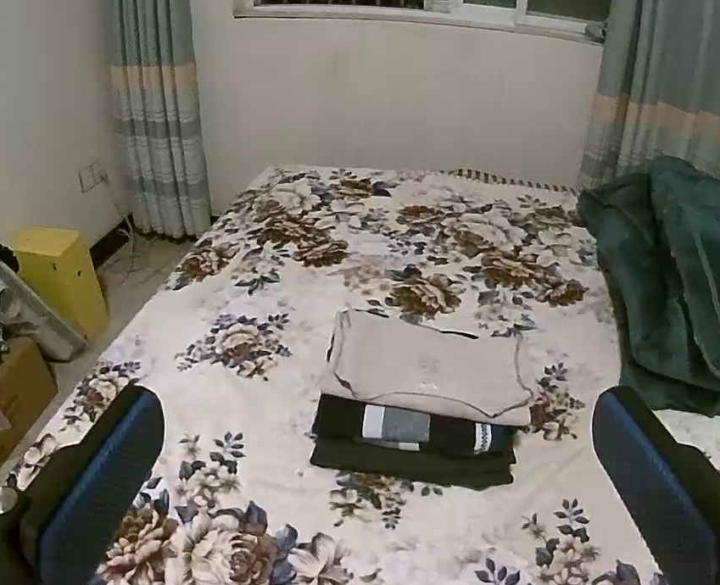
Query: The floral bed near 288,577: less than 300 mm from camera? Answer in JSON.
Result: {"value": false}
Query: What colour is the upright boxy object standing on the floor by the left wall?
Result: The upright boxy object by the left wall is yellow.
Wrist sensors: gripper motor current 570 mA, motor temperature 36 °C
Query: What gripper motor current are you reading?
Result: My gripper motor current reads 570 mA.
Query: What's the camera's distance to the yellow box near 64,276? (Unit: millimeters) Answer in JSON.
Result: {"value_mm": 1528}
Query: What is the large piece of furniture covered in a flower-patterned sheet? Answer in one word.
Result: Bed
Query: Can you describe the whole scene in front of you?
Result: I see a bedroom with a bed covered in a floral sheet, and a small stack of folded clothes lies on it between my two gripper fingers. A dark green blanket is bunched up on the right side, and striped curtains hang on both sides of a window at the back. On the floor to the left are a yellow box-like object and a brown cardboard box.
